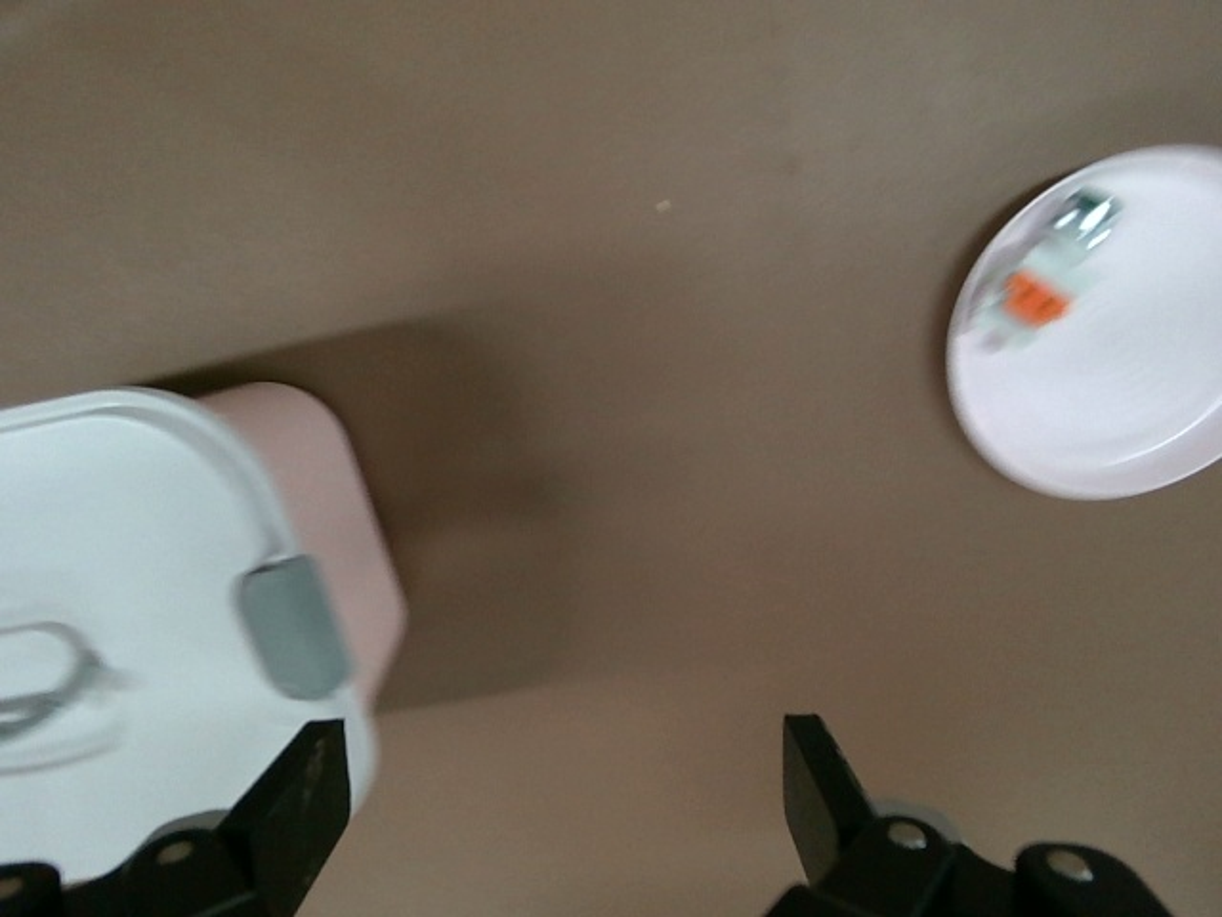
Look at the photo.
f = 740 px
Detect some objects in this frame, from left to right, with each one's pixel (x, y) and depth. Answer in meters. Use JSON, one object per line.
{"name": "clear bottle with orange label", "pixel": [1041, 291], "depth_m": 0.378}
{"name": "white plate", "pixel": [1121, 396], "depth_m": 0.419}

